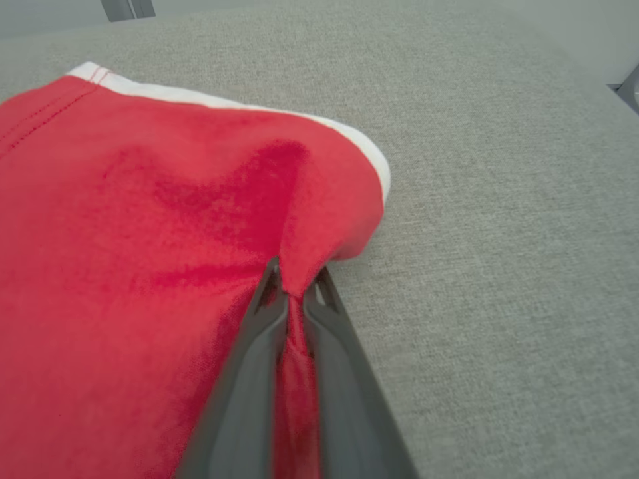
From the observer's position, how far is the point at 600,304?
0.449 feet

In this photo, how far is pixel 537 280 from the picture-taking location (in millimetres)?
139

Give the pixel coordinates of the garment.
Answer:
[122, 219]

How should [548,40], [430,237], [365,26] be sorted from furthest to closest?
[548,40] > [365,26] > [430,237]

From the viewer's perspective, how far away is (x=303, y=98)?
0.19 meters

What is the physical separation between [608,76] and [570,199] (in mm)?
797

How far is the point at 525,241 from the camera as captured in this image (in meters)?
0.15

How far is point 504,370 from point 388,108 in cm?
13.9

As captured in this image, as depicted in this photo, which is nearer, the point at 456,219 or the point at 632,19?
the point at 456,219

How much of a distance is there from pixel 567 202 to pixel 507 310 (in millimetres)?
70

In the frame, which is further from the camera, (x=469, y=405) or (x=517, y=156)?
(x=517, y=156)

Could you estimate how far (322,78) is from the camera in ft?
0.66

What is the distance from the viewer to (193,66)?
198mm

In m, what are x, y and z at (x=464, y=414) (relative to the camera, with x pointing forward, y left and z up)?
(0.111, -0.047, -0.057)

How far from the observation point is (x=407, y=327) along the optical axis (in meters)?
0.12

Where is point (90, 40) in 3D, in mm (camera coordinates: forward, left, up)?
(217, 167, 147)

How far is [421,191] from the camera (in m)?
0.16
